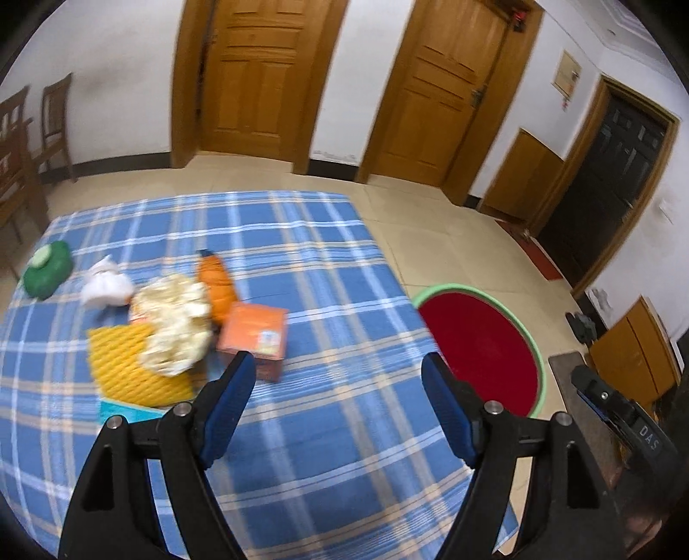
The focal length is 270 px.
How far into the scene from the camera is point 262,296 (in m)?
0.264

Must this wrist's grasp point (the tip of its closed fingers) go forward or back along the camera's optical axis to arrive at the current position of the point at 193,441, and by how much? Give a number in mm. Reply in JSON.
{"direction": "back", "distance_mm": 72}

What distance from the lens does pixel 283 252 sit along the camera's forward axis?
0.316 meters

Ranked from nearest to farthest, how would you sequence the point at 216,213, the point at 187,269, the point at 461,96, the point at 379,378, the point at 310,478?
the point at 310,478
the point at 379,378
the point at 187,269
the point at 216,213
the point at 461,96

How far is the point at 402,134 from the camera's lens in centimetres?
177.6

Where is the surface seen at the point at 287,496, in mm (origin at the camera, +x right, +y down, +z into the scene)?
(-39, 153, 144)

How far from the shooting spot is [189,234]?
11.75 inches

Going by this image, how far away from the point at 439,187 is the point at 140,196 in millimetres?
2379

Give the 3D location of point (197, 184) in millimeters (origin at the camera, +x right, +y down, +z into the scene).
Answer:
(-890, -625, 1384)

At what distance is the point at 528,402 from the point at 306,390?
0.308m

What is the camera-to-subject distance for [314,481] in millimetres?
157

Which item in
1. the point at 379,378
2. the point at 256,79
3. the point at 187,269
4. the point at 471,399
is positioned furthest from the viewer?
the point at 256,79

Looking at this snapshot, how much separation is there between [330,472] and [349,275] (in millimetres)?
216

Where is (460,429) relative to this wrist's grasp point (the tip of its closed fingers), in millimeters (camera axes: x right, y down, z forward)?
(38, 11, -62)

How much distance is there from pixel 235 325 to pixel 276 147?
1920mm

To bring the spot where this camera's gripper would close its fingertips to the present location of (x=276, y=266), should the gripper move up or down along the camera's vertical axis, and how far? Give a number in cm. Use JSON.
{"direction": "up", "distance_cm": 5.7}

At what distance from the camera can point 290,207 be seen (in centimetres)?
38.8

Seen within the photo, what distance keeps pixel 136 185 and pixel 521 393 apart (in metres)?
2.034

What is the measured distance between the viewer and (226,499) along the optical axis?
0.427 ft

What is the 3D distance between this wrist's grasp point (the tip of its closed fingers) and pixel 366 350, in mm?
124

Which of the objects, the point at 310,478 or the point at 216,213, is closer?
the point at 310,478

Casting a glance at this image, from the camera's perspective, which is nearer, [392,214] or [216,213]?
[216,213]

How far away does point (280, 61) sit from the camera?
1.258 m

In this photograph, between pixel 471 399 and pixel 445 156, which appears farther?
pixel 445 156

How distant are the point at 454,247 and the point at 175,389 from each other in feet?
5.418

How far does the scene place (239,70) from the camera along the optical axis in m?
1.276

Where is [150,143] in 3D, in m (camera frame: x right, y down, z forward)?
(-1.322, -0.981, 1.279)
